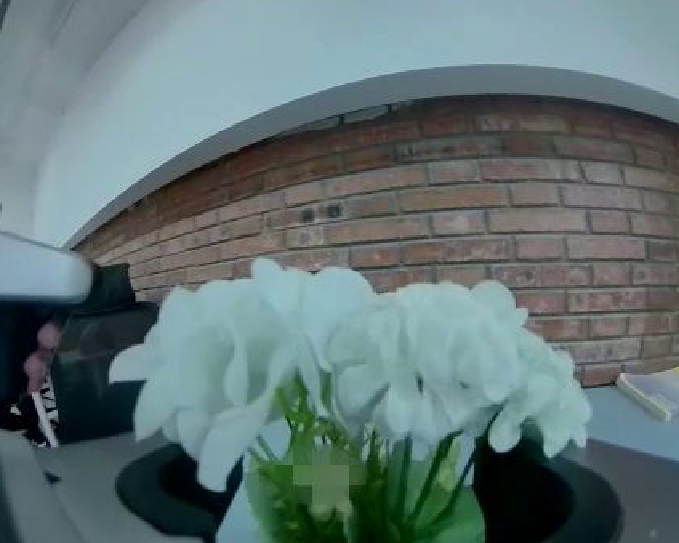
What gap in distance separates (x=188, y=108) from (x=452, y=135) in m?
0.734

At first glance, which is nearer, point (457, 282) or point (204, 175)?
point (457, 282)

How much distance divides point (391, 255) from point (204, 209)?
0.626m

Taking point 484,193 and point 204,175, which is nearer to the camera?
point 484,193

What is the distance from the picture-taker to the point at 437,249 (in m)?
0.501

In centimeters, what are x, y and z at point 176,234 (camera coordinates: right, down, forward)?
(-59.1, -14.5, 80.7)

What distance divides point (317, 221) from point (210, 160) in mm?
475

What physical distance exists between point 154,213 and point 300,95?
2.576 feet

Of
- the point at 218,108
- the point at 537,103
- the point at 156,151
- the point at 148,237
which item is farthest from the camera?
the point at 148,237

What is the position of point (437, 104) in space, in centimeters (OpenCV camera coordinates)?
(22.3, -40.1, 49.7)

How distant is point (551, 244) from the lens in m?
0.411

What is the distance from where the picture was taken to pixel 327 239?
0.594 m

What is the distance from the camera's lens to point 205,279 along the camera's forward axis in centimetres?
74.9

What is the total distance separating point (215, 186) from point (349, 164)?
1.479 ft

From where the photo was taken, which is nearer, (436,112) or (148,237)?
(436,112)

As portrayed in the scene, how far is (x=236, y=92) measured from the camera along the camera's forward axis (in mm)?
536

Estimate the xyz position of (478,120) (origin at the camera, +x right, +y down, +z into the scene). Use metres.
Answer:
(0.307, -0.354, 0.466)

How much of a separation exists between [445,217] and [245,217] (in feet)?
1.761

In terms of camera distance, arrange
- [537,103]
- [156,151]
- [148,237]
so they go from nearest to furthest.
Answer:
[537,103], [156,151], [148,237]

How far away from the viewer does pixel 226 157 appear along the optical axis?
718 millimetres

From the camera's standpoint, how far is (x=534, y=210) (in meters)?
0.426

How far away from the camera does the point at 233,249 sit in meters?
0.703

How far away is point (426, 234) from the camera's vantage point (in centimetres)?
51.0
